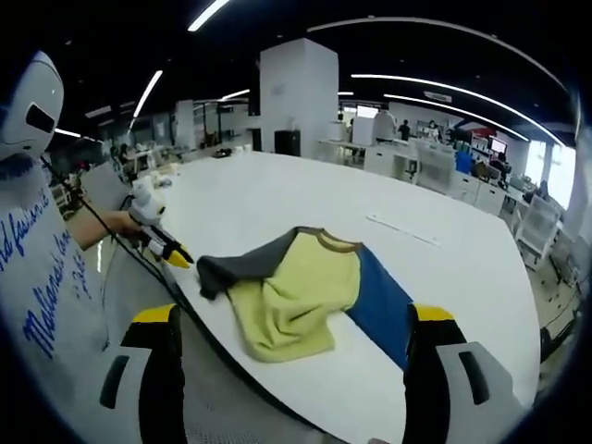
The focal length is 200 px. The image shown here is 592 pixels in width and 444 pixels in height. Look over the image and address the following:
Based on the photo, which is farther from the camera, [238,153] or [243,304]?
[238,153]

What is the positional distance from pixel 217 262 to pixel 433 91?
266.84 inches

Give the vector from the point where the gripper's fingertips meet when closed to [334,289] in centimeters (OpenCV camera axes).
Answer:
(6.5, 7.0, 21.6)

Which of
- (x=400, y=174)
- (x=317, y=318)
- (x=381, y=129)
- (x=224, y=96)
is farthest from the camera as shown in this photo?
(x=224, y=96)

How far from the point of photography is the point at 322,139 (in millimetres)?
2974

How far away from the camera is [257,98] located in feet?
10.27

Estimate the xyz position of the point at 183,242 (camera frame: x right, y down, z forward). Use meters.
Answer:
(-0.323, 0.060, 0.511)

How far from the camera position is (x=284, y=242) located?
501 mm

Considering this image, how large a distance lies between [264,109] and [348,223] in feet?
10.72

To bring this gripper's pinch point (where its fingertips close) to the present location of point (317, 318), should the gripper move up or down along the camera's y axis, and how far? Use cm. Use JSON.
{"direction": "down", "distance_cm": 9.9}

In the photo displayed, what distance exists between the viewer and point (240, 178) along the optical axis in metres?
1.02

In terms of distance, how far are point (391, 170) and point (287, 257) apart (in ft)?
7.40

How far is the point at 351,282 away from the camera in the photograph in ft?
1.21

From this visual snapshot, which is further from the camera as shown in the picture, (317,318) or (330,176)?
(330,176)

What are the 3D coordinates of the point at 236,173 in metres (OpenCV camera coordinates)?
(-0.341, -0.294, 1.113)

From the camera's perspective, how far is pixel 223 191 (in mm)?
863

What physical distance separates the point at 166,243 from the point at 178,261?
0.04m

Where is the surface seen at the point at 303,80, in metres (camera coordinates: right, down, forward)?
(0.162, -2.199, 2.438)

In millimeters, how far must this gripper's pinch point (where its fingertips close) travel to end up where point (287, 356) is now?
194

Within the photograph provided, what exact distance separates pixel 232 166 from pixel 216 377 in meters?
1.29

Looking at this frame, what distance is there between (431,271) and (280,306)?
385mm

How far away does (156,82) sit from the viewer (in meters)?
3.35

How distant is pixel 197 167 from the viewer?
4.365 ft

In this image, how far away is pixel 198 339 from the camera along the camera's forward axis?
0.29 meters

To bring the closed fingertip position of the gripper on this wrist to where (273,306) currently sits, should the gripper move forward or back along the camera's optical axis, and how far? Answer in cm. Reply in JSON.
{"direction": "forward", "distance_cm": 16.1}

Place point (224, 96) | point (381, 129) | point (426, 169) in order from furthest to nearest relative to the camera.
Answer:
point (224, 96) → point (381, 129) → point (426, 169)

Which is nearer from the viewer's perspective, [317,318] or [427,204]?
[317,318]
